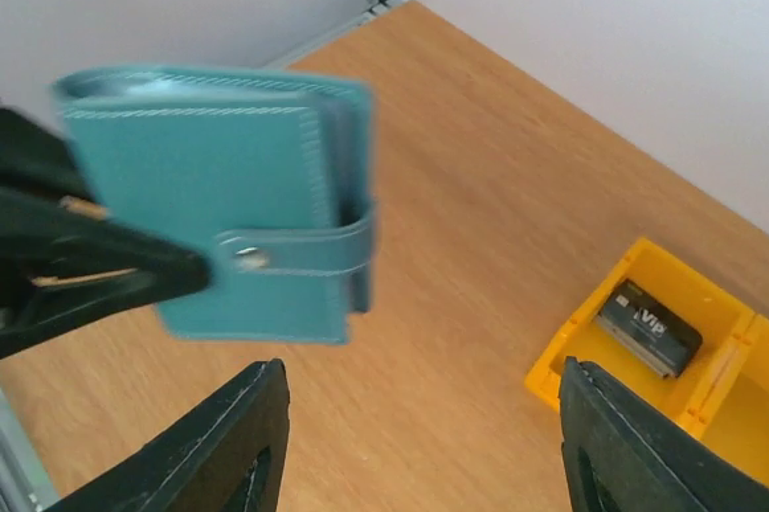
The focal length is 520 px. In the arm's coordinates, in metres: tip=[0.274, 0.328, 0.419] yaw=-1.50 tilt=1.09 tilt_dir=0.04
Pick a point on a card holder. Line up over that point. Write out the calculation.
Card holder: pixel (242, 167)
Spot straight below the gripper: below the image
Gap right in the image: about -0.049 m
Gap up in the image: about 0.063 m
Image right, in the arm's axes = (cos(yaw), sin(yaw)) = (cos(-1.50), sin(-1.50)) = (0.071, -0.997)
Image up, in the arm's axes = (-sin(yaw), cos(yaw)) = (0.997, 0.071)
Move = gap right * image right + gap up * image up = -0.049 * (0.071, -0.997) + 0.063 * (0.997, 0.071) = (0.059, 0.053) m
Target = tip + move = (0.274, 0.328) + (0.059, 0.053) = (0.333, 0.381) m
Distance to move = sqrt(0.059^2 + 0.053^2) = 0.079 m
Lined up before moving (within 0.02 m)? 0.079 >= 0.02, so no
